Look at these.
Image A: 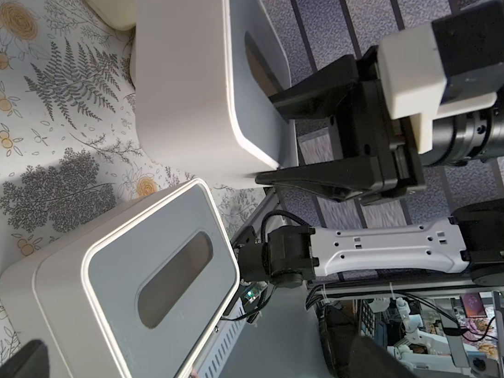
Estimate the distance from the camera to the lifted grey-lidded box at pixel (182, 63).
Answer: 6.5 inches
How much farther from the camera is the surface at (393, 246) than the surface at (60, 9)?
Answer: 6.5 inches
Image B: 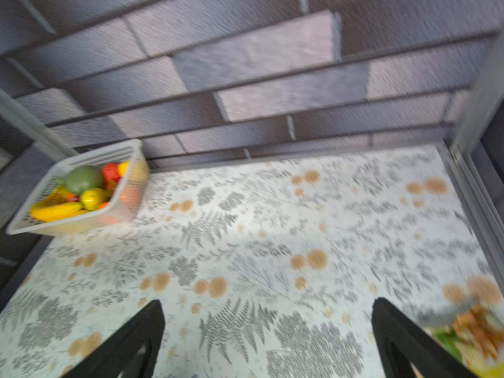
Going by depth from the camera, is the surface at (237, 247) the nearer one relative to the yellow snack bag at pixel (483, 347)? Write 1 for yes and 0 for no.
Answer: 0
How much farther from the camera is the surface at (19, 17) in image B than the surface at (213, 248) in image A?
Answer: 6.6 inches
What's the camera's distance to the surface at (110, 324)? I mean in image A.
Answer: 7.6 inches
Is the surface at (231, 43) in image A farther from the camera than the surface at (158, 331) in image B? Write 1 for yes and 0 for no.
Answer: 1
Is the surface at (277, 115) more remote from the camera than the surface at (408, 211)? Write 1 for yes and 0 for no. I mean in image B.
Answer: 1
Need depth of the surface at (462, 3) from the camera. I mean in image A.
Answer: 25.4 inches
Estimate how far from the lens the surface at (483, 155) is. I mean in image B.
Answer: 17.1 inches
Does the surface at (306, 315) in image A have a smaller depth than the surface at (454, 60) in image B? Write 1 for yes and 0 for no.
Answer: 0
